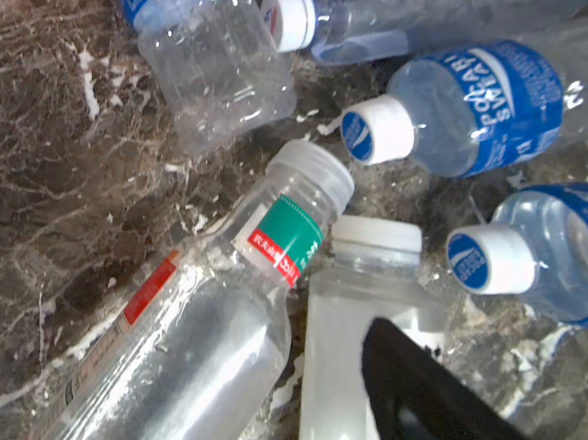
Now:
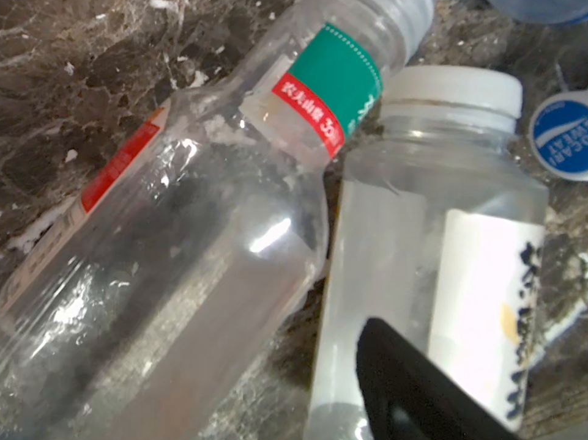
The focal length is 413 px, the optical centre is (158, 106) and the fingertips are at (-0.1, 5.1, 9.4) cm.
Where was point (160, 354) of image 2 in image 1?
[178, 439]
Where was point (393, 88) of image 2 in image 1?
[337, 231]
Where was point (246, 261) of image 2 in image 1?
[237, 362]
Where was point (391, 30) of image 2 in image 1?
[325, 198]
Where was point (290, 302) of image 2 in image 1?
[268, 392]
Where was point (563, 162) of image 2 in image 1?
[467, 280]
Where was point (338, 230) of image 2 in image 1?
[307, 335]
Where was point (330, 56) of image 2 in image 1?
[284, 218]
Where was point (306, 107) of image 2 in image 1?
[270, 252]
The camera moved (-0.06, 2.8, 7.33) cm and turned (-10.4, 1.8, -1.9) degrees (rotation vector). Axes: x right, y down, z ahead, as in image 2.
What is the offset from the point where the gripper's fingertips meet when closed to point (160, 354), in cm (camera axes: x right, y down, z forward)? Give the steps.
Match in image 1: (178, 439)
Lens distortion: small, but non-square pixels can throw off triangulation
Depth by eye: about 10.1 cm
Right of the camera: about 0.1 cm
Down from the camera: about 5.7 cm
From the fingertips = (right, down, depth) - fingertips = (0.1, 5.7, 10.1) - (-0.1, 5.1, 9.4) = (0.2, 0.6, 0.7) cm
Would the fingertips close on that exact spot? yes
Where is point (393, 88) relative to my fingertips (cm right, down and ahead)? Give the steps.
Match in image 1: (337, 231)
Lens distortion: small
Corrected for the turn = (337, 231) rotated by (10.4, -1.8, 1.9) degrees = (313, 157)
Parallax in x = 313 - 393 = -80 px
Pixels from centre = 313 - 158 = 155 px
Depth = (focal length * move right - pixels from centre * move ahead) / parallax = (413 * (-0.06) - 155 * 7.33) / (-80) = (-24.78 - 1136.15) / (-80) = -1160.93 / (-80) = 14.5 cm
Right of the camera = (x - centre x) * depth / focal length = (393 - 158) * 14.5 / 413 = 8.3 cm
Down from the camera = (y - centre y) * depth / focal length = (88 - 106) * 14.5 / 413 = -0.6 cm
From the fingertips = (right, down, depth) - fingertips = (8.3, -0.6, 14.5) - (-0.1, 5.1, 9.4) = (8.4, -5.7, 5.1) cm
Would the fingertips close on that exact spot? no
